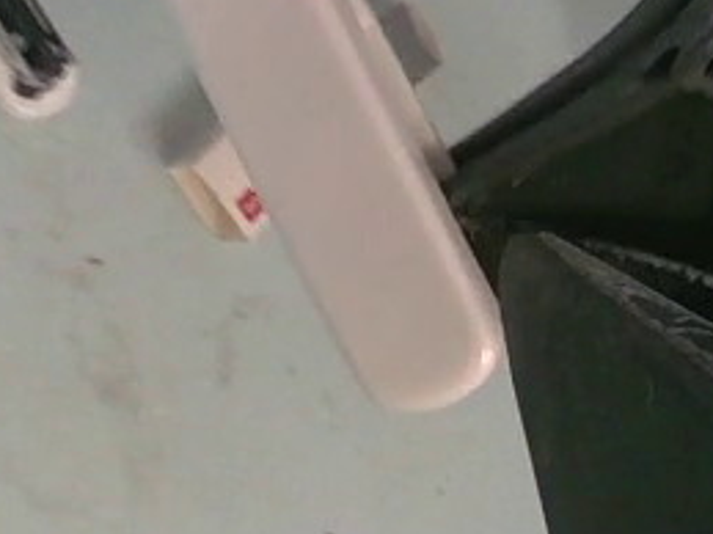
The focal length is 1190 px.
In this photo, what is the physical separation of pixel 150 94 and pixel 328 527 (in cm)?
15.2

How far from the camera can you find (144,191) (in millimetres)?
363

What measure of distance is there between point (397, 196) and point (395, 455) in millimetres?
220

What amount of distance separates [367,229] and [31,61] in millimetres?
154

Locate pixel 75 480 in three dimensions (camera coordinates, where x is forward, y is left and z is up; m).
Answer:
(0.342, 0.082, -0.061)

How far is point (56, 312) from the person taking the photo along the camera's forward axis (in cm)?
34.1

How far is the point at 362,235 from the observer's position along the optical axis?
8.45 inches

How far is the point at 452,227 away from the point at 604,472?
0.342 feet

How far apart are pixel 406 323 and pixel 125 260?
0.524 feet

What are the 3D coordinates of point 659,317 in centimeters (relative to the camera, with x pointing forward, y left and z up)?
(12.0, -2.8, -0.4)

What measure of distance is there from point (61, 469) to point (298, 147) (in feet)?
0.549

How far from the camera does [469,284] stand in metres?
0.218

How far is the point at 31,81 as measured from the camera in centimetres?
32.9

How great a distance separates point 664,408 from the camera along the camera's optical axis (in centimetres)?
10.9

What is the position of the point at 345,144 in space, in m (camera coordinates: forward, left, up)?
(0.212, 0.003, 0.022)

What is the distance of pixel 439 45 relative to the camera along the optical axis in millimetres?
451

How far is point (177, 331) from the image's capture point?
0.368 m

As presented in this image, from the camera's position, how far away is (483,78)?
1.521ft
